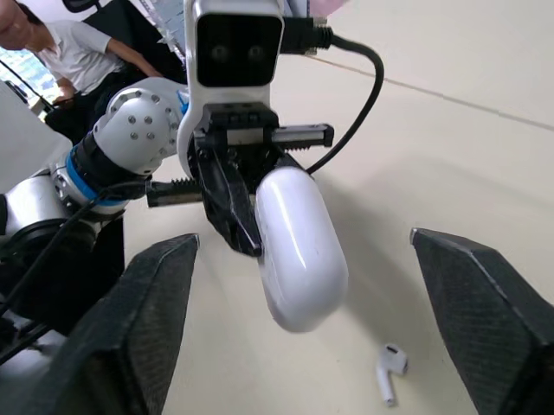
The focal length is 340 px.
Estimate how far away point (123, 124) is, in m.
0.25
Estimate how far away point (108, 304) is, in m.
0.06
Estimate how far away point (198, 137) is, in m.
0.17
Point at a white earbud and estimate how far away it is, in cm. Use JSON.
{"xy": [393, 359], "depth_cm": 19.8}
